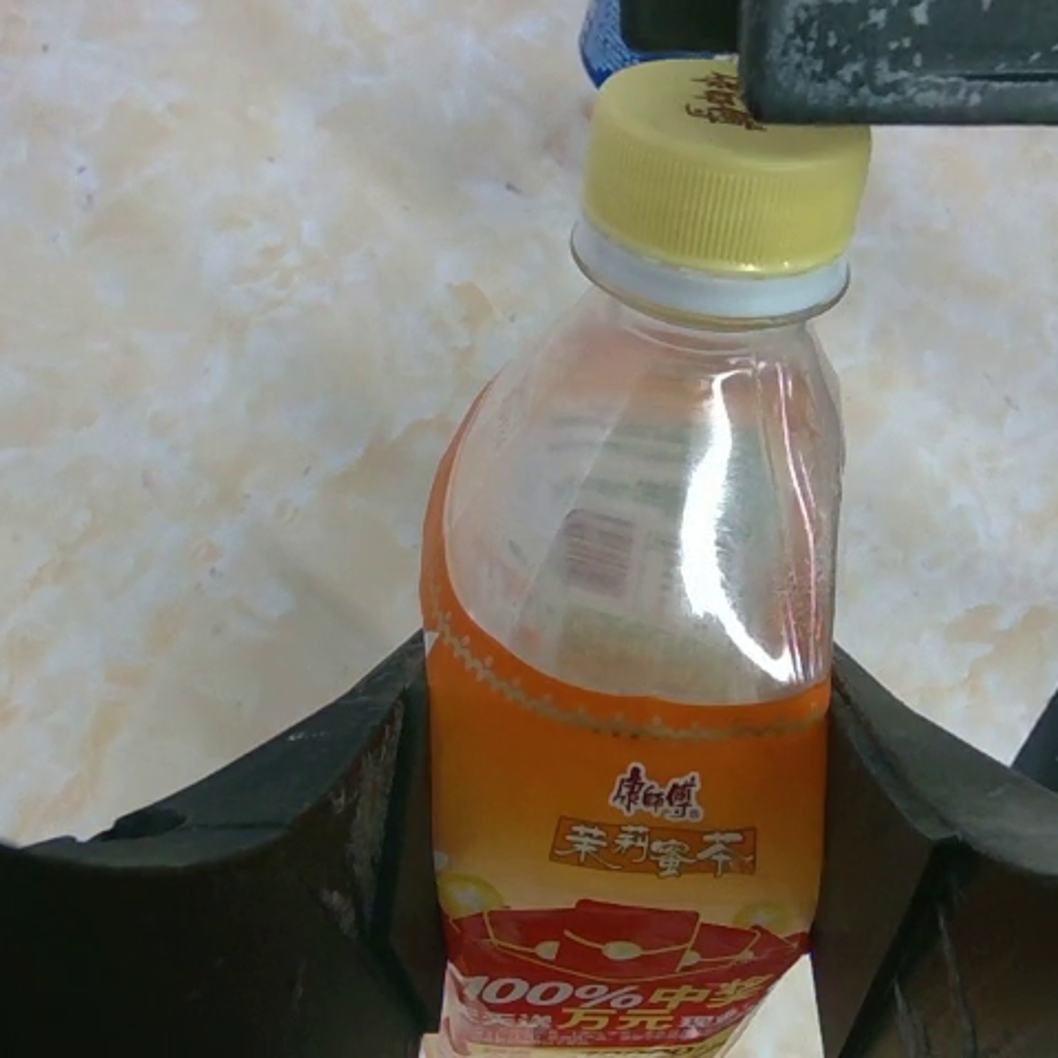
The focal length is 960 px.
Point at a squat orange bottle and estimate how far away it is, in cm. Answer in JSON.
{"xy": [635, 494], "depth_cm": 10.3}
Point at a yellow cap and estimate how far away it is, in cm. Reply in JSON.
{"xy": [719, 192], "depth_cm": 9.0}
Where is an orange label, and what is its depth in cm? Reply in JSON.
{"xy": [622, 805], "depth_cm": 10.7}
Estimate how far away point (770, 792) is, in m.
0.085
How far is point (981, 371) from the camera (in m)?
0.425
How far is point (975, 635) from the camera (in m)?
0.384
